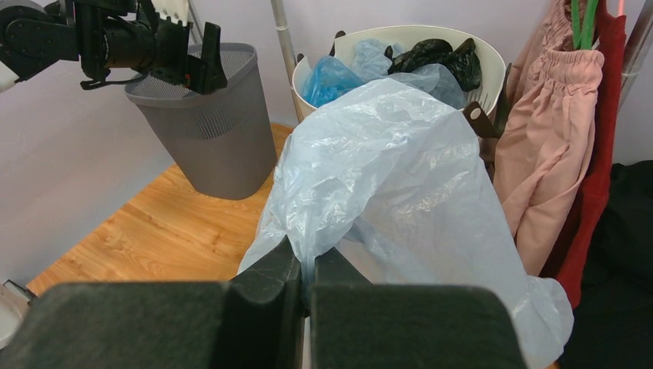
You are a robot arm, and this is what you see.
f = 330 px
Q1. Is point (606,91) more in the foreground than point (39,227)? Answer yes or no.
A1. yes

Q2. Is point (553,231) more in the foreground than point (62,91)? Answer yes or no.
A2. yes

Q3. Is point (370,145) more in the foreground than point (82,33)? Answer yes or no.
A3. yes

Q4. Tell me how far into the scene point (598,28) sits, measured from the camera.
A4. 31 cm

